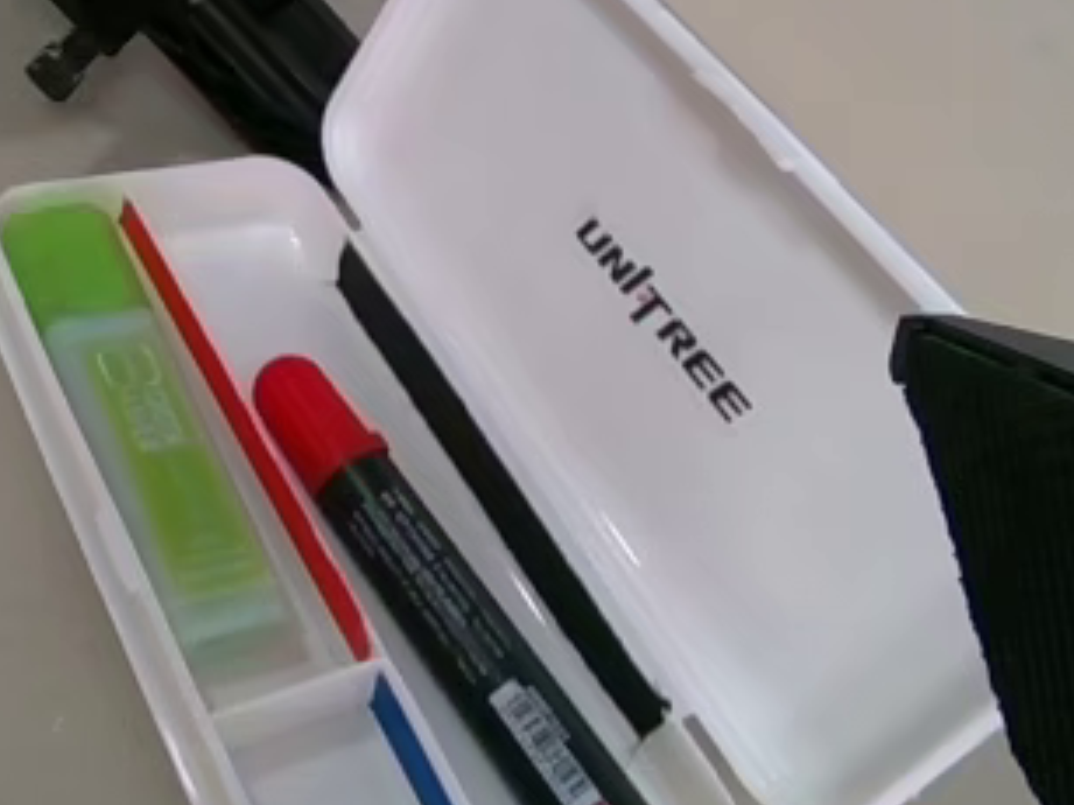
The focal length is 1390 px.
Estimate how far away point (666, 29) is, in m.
0.271
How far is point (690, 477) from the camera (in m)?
0.275
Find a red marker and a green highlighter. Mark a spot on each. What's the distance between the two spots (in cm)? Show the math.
Red marker: pixel (456, 610), depth ≈ 27.0 cm
Green highlighter: pixel (145, 439), depth ≈ 28.3 cm
Gap across the image ≈ 7.0 cm
Depth gap = 28.3 - 27.0 = 1.3 cm
Total distance = sqrt(gap across the image^2 + depth gap^2) = sqrt(7.0^2 + 1.3^2) = 7.1 cm
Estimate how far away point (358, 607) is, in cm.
26.7
